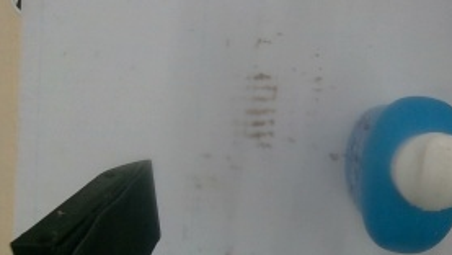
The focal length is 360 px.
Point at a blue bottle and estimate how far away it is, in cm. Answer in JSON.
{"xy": [410, 175], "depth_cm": 14.7}
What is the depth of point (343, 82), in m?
0.34
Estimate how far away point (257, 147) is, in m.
0.35
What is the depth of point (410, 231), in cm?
16.9
